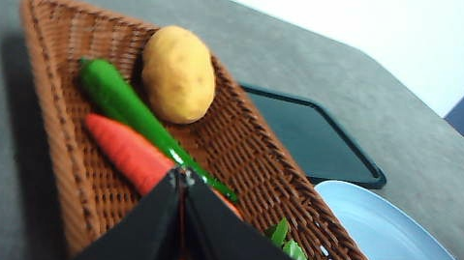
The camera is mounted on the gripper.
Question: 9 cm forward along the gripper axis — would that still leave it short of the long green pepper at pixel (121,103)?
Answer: Yep

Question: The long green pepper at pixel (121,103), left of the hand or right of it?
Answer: Left

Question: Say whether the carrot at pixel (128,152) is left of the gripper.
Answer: Yep

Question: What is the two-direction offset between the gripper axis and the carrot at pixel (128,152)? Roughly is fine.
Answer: Left: 0.04 m; down: 0.07 m

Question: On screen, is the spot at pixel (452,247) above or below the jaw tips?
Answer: Below

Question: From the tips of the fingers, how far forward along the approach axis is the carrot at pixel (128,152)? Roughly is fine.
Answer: About 0.15 m

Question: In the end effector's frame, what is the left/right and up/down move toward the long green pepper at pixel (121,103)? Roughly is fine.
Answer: Left: 0.05 m; down: 0.05 m

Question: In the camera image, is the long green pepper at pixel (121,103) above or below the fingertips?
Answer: Above

